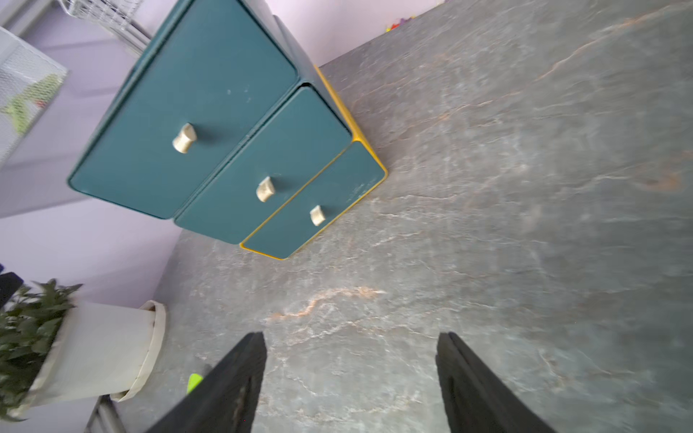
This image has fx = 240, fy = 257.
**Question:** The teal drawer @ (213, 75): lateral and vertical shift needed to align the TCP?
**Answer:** Lining the jaws up with the teal drawer @ (213, 75) requires a translation of 0.093 metres to the left and 0.091 metres up.

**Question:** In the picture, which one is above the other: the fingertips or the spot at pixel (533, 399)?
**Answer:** In the picture, the fingertips are above the spot at pixel (533, 399).

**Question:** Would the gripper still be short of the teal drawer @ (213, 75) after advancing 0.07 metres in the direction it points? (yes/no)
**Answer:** yes

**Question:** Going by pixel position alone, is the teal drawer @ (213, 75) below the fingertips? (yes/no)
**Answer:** No.

